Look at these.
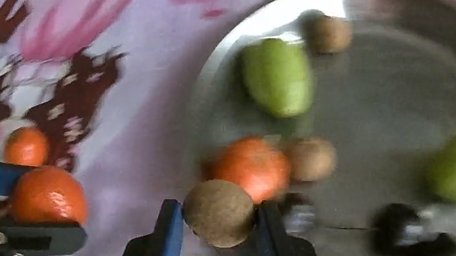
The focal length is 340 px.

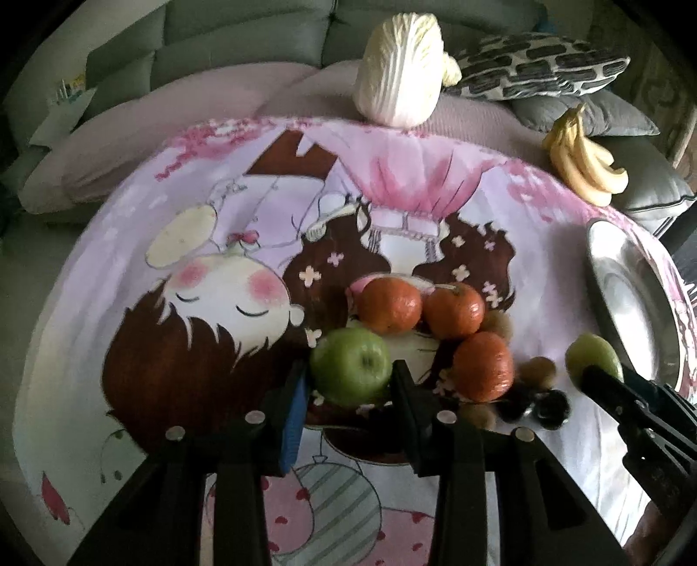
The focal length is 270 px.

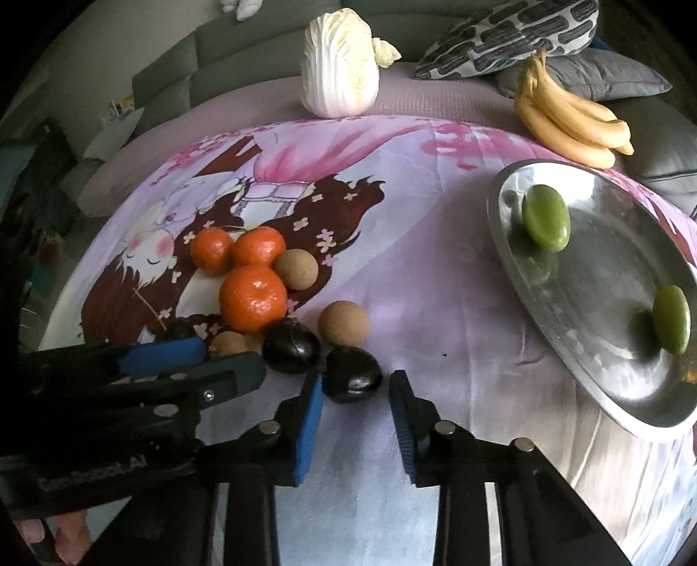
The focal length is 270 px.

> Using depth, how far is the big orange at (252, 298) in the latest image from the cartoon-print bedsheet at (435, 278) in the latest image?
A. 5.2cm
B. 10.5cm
B
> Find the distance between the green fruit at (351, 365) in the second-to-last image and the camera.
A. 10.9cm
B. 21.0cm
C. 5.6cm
A
